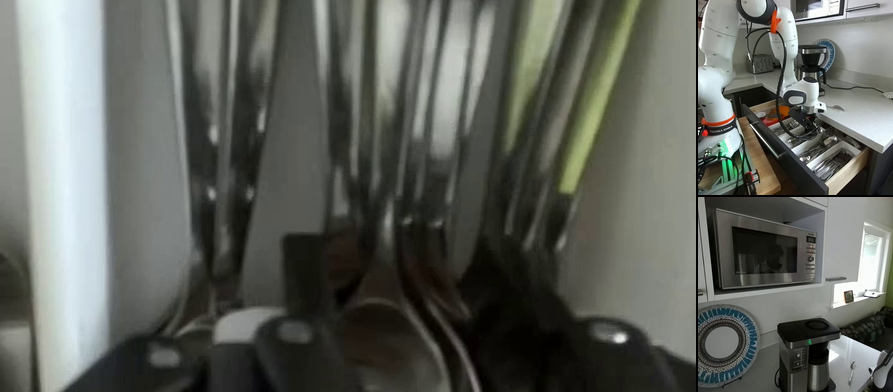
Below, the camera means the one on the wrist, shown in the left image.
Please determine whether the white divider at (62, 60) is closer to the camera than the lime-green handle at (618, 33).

yes

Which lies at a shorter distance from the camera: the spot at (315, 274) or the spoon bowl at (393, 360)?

spot at (315, 274)

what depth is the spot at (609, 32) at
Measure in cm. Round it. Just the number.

17

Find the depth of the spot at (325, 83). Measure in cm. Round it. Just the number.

16

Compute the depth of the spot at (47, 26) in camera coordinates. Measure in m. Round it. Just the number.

0.12

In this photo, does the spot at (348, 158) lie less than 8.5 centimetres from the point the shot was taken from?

no

